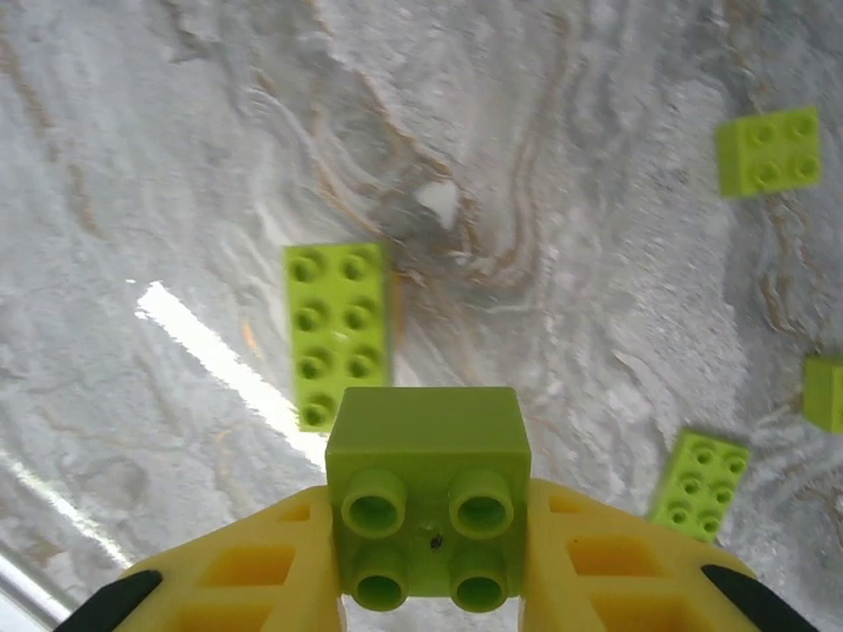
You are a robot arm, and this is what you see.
Q: will need to grip the lime-green square brick located at (x=428, y=464), how wide is it
A: I'd estimate 3.1 cm.
Q: How far away from the viewer does the lime-green square brick located at (x=428, y=464) sit?
A: About 8.1 cm.
